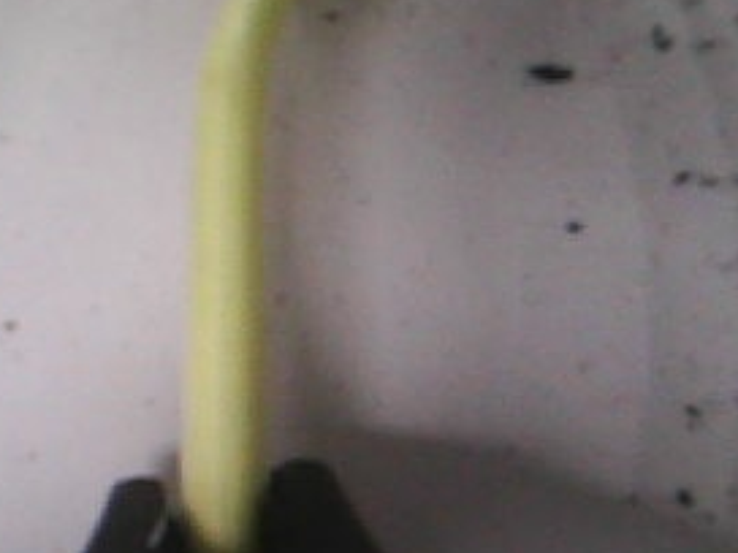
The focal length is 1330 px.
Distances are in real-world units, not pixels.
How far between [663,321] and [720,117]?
2.0 centimetres

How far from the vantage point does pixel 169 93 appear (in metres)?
0.130

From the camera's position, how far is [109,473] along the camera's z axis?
12.8 cm

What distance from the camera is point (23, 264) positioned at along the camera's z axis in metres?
0.128

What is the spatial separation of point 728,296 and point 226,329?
4.7 centimetres

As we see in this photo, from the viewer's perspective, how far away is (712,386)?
0.129m

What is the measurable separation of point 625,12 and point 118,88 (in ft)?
0.161

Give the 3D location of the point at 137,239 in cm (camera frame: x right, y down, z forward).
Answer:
(-2.3, -0.4, 12.9)

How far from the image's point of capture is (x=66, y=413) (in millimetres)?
128

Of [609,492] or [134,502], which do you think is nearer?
[134,502]

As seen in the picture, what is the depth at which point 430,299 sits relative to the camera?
0.427 feet

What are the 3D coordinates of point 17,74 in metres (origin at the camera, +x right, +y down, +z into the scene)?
(-0.035, -0.020, 0.129)

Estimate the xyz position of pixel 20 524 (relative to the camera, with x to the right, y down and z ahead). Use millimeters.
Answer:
(-34, 24, 127)

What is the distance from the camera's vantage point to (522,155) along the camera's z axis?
0.429ft

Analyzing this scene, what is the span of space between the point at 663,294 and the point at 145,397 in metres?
0.050

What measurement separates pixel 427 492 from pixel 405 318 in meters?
0.016

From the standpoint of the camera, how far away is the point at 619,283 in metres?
0.131

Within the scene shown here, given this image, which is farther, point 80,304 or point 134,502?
point 80,304

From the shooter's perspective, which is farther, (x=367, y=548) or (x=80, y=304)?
(x=80, y=304)

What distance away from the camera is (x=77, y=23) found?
130mm
